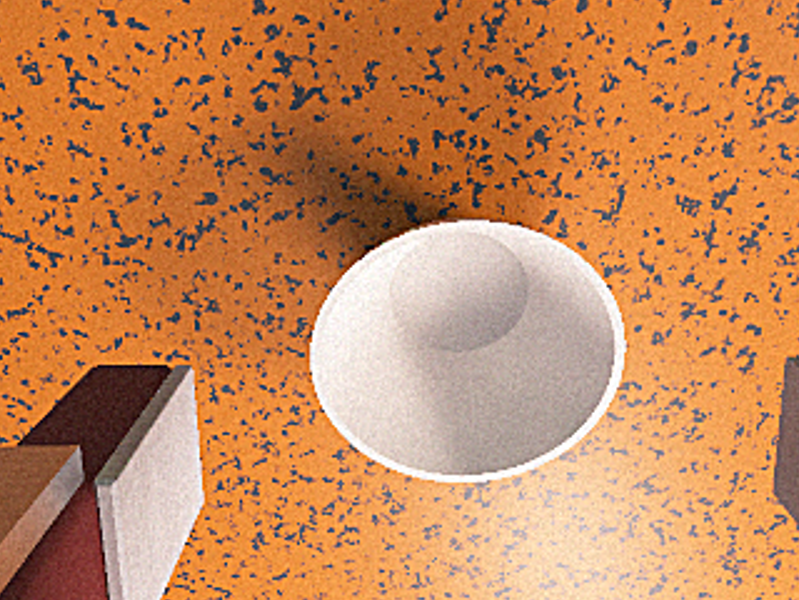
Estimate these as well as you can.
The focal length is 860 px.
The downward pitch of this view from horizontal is 59 deg.
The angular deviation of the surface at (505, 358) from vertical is 30 deg.
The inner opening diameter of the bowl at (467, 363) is 8 centimeters.
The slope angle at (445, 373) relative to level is 60 deg.
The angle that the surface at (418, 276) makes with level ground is 0 deg.
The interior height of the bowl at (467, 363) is 3 centimeters.
